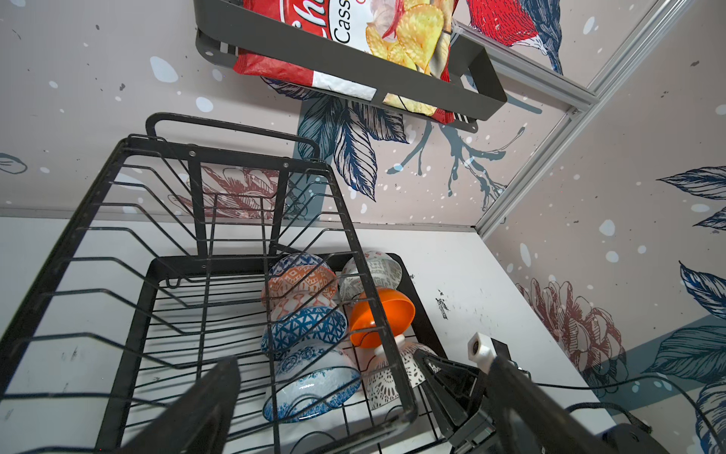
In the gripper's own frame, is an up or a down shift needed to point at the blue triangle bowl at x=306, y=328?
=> It's down in the gripper's frame.
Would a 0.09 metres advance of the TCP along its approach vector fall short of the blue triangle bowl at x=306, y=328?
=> yes
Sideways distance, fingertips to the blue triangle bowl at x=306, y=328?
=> 0.069 metres left, approximately.
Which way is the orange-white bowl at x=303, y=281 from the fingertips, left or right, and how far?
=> Just about 0.081 metres left.
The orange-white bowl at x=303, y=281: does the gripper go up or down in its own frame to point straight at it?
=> The gripper should go down.
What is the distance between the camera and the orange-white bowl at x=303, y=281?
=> It's about 0.368 metres away.
